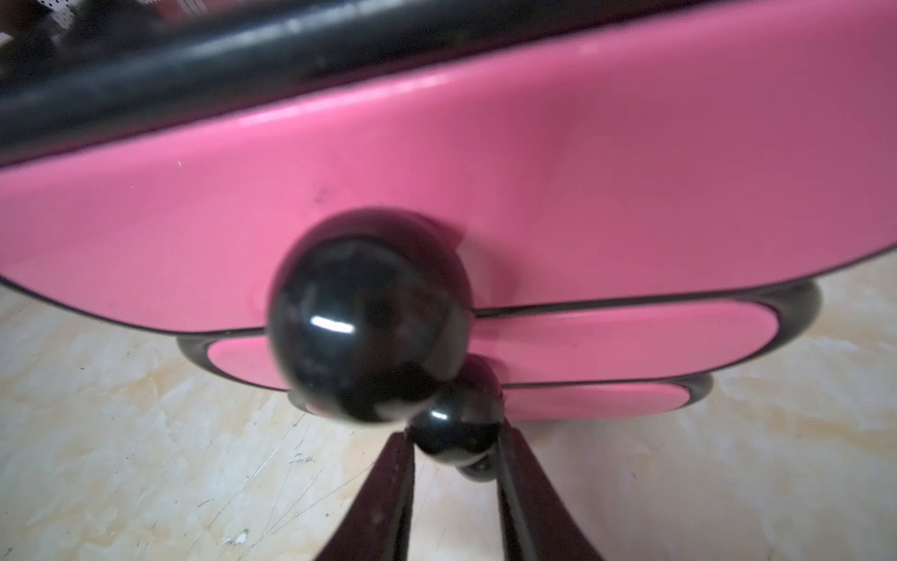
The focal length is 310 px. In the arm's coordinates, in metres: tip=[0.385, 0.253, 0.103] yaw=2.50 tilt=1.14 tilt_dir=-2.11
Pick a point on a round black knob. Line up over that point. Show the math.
Round black knob: pixel (453, 431)
Where the gripper would land: (453, 455)
Offset right in the picture ~ 0.003 m
Offset up in the picture ~ 0.002 m
Picture right, in the arm's axes = (cos(yaw), sin(yaw)) = (cos(2.50), sin(2.50)) = (-0.801, 0.598)
Picture up, in the arm's axes = (-sin(yaw), cos(yaw)) = (-0.598, -0.801)
Move = offset right * picture right + offset up * picture up = 0.003 * (-0.801, 0.598) + 0.002 * (-0.598, -0.801) = (-0.004, 0.000) m
Target = tip + move = (0.385, 0.253) + (-0.004, 0.000) = (0.381, 0.253) m
Distance to move = sqrt((-0.004)**2 + 0.000**2) = 0.004 m
Lined up before moving (within 0.02 m)? 0.004 < 0.02, so yes
